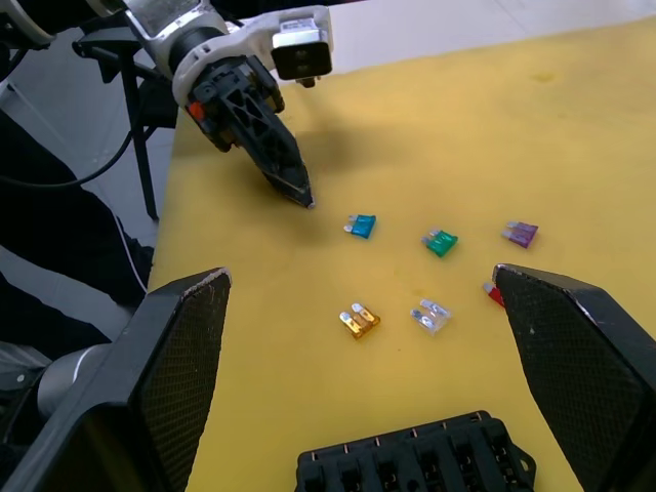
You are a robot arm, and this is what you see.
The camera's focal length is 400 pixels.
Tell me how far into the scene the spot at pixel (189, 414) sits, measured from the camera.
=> Roughly 74 mm from the viewpoint.
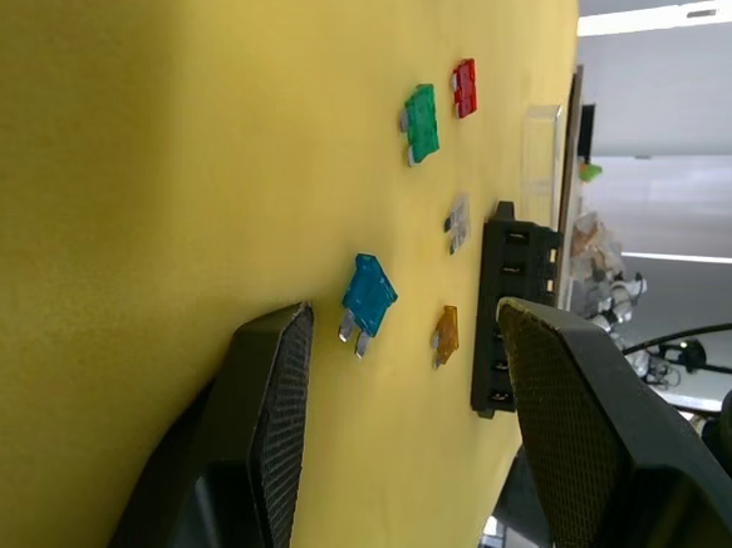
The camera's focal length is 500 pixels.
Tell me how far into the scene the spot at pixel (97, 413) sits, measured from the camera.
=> Roughly 62 mm from the viewpoint.
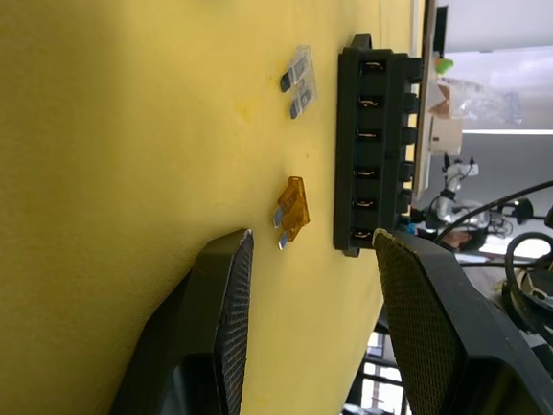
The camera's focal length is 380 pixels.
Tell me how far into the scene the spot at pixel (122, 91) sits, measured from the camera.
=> Roughly 64 mm from the viewpoint.
